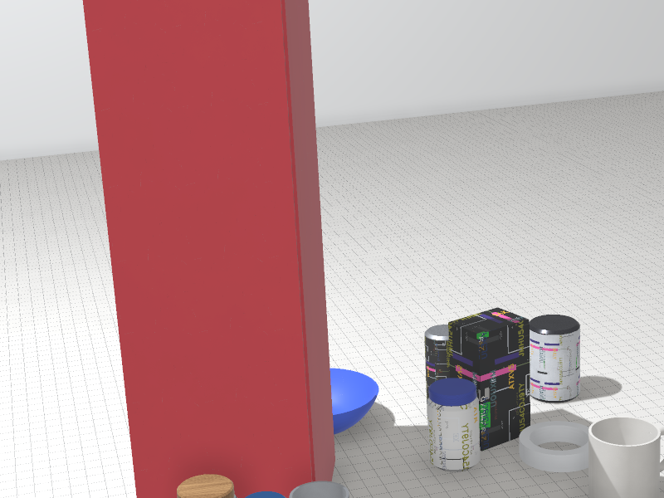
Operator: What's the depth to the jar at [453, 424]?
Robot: It's about 5.5 feet away.
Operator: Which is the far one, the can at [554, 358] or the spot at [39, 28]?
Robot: The spot at [39, 28] is deeper.
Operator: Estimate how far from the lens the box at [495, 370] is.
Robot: Roughly 5.6 feet from the viewpoint.
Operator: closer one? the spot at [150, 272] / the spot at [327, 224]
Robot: The spot at [150, 272] sits closer.
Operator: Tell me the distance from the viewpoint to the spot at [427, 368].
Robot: That's 5.9 feet.
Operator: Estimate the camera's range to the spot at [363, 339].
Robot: I'd estimate 7.1 feet.
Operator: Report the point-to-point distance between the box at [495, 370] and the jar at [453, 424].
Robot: Straight line: 0.3 feet.
